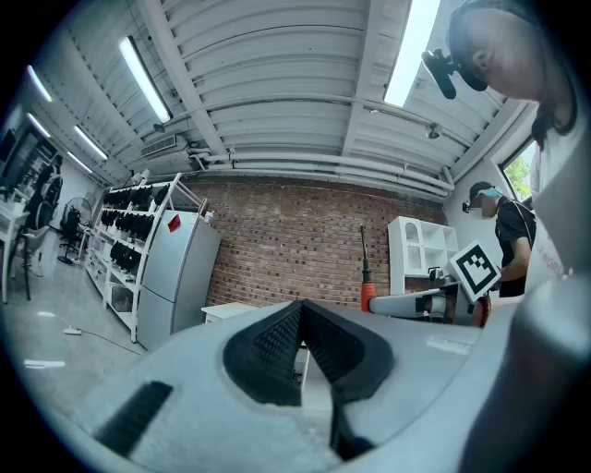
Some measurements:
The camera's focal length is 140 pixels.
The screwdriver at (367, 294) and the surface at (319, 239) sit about 4.9 feet from each other.
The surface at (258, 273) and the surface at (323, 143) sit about 6.4 feet from each other.
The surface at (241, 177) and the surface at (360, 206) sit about 6.2 feet from each other.
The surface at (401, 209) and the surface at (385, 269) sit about 3.1 feet from each other.
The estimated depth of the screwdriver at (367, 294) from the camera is 0.7 feet.
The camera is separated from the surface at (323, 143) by 5.8 feet.
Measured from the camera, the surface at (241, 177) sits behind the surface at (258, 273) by 1.7 feet.
